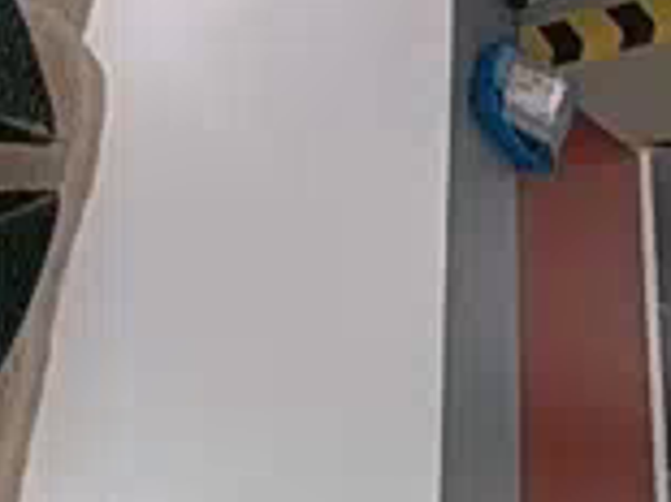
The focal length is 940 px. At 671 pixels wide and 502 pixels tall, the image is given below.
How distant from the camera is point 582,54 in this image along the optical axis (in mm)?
2345

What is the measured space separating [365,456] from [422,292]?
87mm

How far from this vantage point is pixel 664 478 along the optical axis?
2900 mm

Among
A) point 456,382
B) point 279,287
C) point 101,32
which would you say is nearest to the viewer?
point 101,32

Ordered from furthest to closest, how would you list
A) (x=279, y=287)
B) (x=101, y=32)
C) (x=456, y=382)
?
(x=456, y=382), (x=279, y=287), (x=101, y=32)

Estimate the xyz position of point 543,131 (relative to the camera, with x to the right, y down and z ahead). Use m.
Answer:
(0.496, -0.286, 2.209)

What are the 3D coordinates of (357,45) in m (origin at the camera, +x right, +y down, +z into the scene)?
(0.010, -0.097, 0.436)

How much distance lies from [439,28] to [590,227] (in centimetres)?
230.1

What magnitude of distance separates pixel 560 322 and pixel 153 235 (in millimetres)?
2211

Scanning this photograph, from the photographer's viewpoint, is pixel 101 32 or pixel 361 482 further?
pixel 361 482

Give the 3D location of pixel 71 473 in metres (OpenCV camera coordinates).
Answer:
(-0.079, 0.066, 0.292)

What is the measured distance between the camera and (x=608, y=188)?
2828mm

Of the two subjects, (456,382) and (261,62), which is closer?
(261,62)

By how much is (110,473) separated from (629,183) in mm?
2863

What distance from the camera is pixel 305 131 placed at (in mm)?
398

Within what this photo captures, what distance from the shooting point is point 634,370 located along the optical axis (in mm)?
2818

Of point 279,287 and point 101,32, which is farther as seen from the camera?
point 279,287

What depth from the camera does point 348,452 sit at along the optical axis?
394 mm

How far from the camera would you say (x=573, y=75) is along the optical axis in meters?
2.484

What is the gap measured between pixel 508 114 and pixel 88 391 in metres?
1.974

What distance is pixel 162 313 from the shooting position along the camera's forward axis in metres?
0.327

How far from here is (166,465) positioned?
0.320 meters

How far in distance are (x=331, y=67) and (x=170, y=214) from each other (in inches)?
4.80
